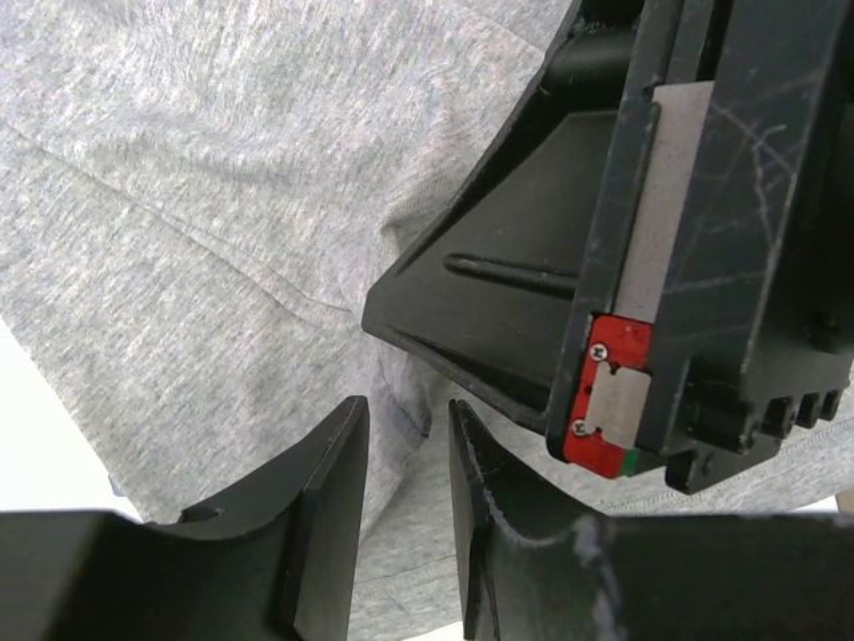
### From the fingertips, how far forward (along the gripper axis) is the grey cloth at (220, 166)? Answer in a sentence.
It's 78 mm.

### Is the grey cloth positioned to the left or right of the gripper in this frame? Tell me briefly.
Should be left.

